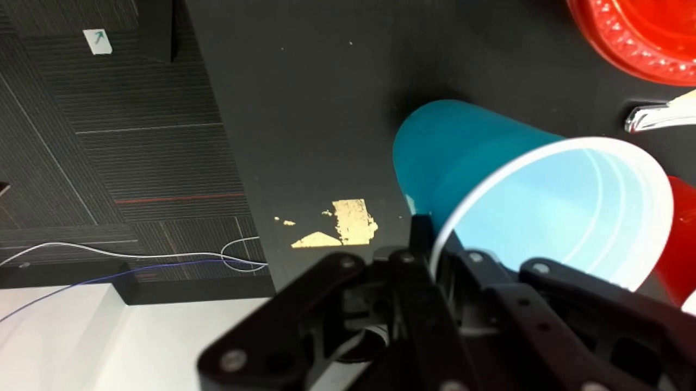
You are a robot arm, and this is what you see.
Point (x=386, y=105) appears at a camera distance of 26 centimeters.
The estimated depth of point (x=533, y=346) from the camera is 8 centimeters.
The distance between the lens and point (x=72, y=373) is 106 centimeters.
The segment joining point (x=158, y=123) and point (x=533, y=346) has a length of 112 centimeters.
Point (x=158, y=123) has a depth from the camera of 104 centimeters.
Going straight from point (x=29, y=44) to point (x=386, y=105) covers 103 centimeters.
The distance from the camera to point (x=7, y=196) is 116 centimeters.
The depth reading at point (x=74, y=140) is 106 centimeters.
